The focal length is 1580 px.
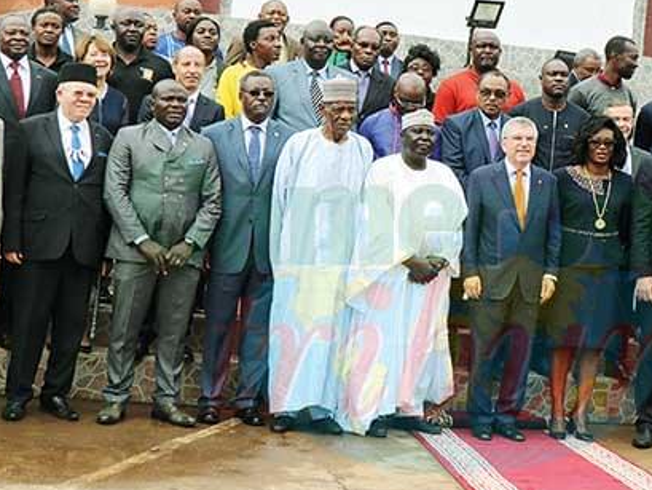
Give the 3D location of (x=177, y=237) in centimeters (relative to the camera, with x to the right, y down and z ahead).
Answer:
(-77, -4, 832)

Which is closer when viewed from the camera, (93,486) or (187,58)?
(93,486)

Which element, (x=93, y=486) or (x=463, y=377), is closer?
(x=93, y=486)

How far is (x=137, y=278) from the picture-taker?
27.4 ft

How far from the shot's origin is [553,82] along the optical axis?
8.98 m

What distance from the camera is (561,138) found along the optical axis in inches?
358

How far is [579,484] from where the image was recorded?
7.44 meters

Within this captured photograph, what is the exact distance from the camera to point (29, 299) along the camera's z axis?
27.2 feet

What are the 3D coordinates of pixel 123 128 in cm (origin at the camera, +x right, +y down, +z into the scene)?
(-105, -61, 838)

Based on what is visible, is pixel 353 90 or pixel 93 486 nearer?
pixel 93 486

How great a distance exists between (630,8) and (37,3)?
18.3ft

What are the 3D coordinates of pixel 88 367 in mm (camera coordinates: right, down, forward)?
(-1321, 685, 8992)

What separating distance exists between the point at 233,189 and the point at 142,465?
68.4 inches

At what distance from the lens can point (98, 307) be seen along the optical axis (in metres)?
9.24

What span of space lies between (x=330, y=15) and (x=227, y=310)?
6.75 m

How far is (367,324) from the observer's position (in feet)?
27.7

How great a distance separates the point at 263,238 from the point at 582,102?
2.43m

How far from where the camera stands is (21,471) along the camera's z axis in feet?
23.2

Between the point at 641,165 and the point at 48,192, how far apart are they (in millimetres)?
3161

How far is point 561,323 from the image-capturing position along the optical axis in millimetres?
8588

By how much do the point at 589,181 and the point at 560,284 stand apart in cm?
59
